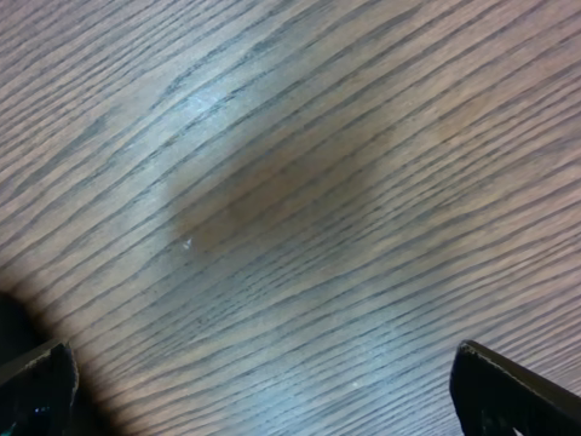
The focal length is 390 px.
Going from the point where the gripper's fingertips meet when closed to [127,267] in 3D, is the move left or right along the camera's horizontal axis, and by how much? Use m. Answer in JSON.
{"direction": "left", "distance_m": 0.075}

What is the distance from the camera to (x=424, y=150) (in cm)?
19.0

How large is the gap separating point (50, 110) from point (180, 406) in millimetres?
168

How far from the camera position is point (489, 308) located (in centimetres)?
21.2

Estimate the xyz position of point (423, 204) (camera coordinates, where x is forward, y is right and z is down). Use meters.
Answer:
(0.196, 0.064, -0.007)

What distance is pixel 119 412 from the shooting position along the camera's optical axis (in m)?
0.21

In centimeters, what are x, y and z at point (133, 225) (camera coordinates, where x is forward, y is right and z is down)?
(18.9, -7.8, 0.4)

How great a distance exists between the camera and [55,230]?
0.19 meters

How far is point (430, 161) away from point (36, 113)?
18.6cm

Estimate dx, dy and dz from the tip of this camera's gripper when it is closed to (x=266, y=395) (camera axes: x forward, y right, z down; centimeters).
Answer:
(12.1, -0.6, 6.3)

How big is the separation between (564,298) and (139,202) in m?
0.22

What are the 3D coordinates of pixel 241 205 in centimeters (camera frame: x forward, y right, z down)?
(19.0, -2.4, -0.6)

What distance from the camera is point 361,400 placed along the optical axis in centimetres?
22.0

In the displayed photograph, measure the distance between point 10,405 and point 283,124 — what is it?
14.7 cm

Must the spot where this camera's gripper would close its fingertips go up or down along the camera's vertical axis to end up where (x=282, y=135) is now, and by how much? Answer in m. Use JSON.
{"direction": "up", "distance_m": 0.073}

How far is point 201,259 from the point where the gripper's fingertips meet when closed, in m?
0.11

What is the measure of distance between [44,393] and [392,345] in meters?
0.17

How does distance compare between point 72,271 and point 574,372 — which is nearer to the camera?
point 72,271

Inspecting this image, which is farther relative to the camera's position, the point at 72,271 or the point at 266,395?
the point at 266,395

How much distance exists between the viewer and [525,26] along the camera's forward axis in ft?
0.59

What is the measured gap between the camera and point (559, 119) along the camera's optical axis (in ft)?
0.63

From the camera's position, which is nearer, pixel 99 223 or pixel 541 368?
pixel 99 223

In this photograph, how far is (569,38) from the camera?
0.601 ft

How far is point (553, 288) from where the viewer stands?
212mm

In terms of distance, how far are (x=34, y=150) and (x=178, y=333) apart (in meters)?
0.12
